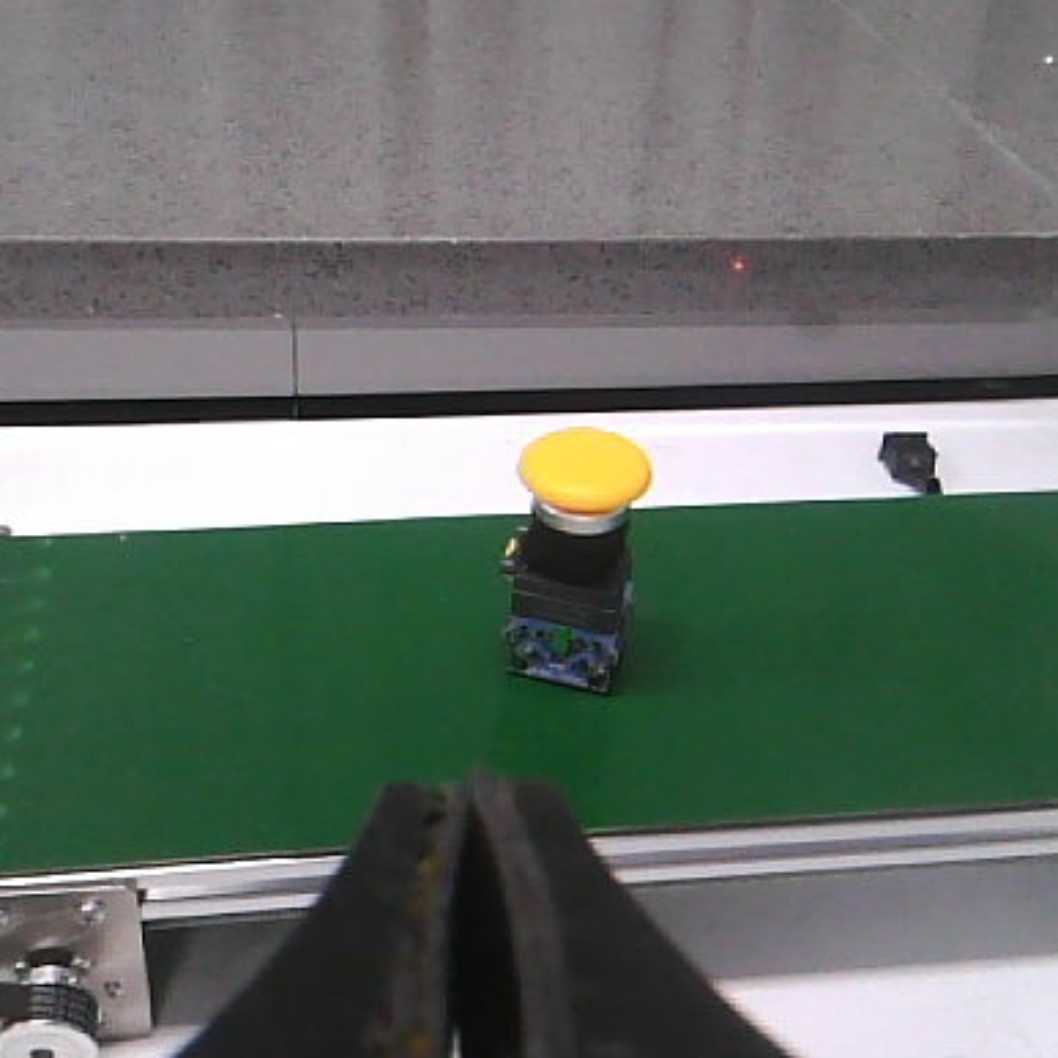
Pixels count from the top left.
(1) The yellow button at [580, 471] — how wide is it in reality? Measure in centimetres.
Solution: That'd be about 3.7 centimetres.
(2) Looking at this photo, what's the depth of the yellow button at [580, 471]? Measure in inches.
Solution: About 15.0 inches.
